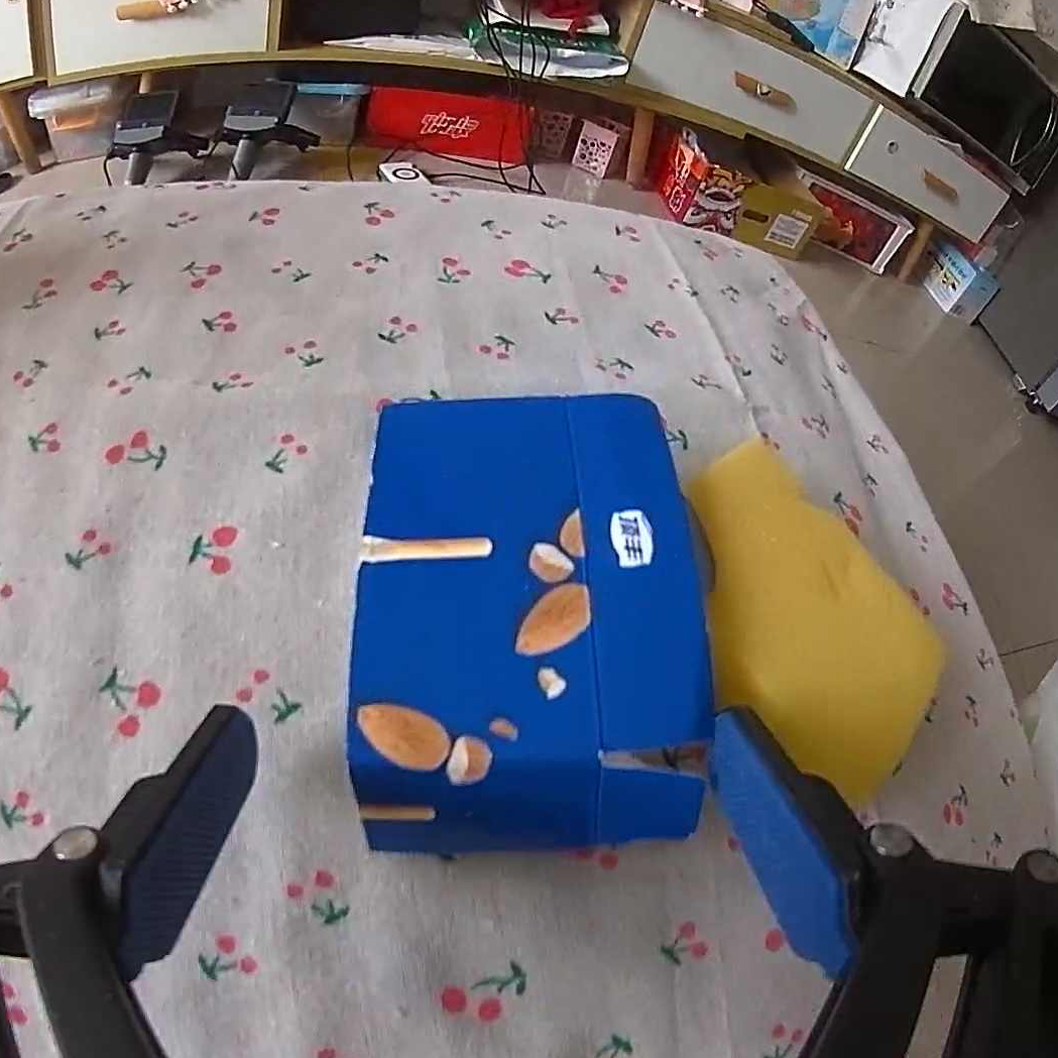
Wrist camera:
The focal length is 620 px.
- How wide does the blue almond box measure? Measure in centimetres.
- 7.0 cm
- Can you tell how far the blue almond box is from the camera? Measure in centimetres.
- 11.5 cm
